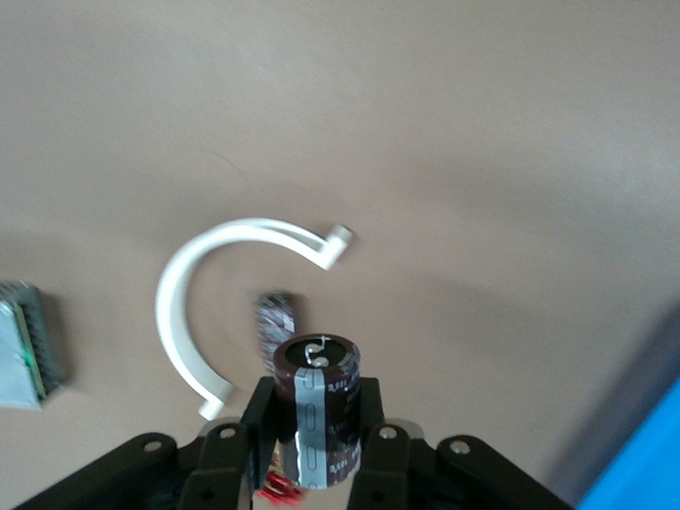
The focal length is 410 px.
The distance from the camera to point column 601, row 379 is 0.313 m.
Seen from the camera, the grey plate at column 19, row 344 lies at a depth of 0.326 m.
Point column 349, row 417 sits 0.136 m from the camera.
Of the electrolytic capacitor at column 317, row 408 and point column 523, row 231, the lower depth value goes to the electrolytic capacitor at column 317, row 408.
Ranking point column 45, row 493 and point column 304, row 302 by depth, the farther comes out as point column 304, row 302.
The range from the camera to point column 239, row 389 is 0.359 m.
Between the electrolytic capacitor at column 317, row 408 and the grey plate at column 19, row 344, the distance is 0.319 m.
